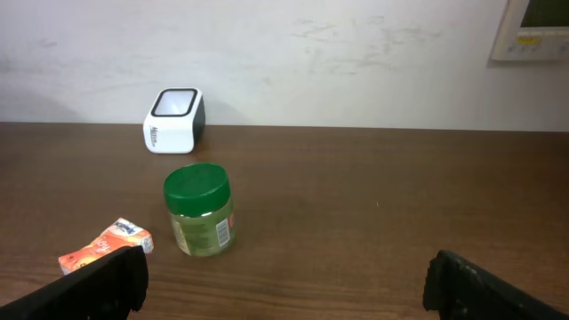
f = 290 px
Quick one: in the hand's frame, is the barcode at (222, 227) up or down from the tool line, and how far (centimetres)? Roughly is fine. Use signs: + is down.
12
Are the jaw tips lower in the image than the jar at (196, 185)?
Yes.
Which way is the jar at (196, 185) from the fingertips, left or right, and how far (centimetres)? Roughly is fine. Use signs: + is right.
-9
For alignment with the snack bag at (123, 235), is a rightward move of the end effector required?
No.
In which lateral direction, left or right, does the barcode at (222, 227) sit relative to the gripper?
left
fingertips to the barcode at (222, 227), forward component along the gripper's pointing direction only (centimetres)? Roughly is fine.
17
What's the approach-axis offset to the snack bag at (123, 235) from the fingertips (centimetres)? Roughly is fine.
17
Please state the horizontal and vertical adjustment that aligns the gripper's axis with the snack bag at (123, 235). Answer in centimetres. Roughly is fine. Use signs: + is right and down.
-17, 13
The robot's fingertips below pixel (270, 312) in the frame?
No.
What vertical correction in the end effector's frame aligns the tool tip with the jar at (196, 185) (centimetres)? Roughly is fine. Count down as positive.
7
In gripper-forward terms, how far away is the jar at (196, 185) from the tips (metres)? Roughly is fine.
0.18
